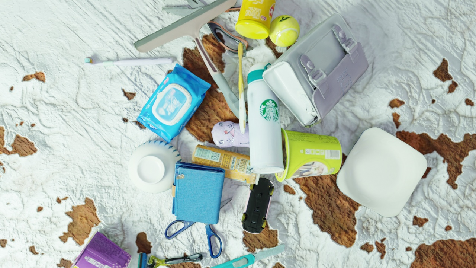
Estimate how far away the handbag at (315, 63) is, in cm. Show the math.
Opposite edges: (281, 101), (354, 38)
Real size ≈ 19.3 cm
Apparent size = √((354 - 281)² + (101 - 38)²) = 96 px
Focal length ≈ 340 px
Depth = focal length · real size / apparent size = 340 · 19.3 / 96 = 68.4 cm
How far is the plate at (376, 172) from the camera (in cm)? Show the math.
Opposite edges: (400, 140), (361, 205)
Real size ≈ 16.6 cm
Apparent size = √((400 - 361)² + (205 - 140)²) = 76 px
Depth = focal length · real size / apparent size = 340 · 16.6 / 76 = 74.3 cm
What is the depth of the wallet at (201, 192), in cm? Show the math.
Opposite edges: (200, 164), (192, 221)
Real size ≈ 12.0 cm
Apparent size = √((200 - 192)² + (221 - 164)²) = 58 px
Depth = focal length · real size / apparent size = 340 · 12.0 / 58 = 70.3 cm
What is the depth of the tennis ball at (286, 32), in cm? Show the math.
Opposite edges: (284, 14), (284, 47)
Real size ≈ 6.8 cm
Apparent size = 47 - 14 = 33 px
Depth = focal length · real size / apparent size = 340 · 6.8 / 33 = 70.1 cm
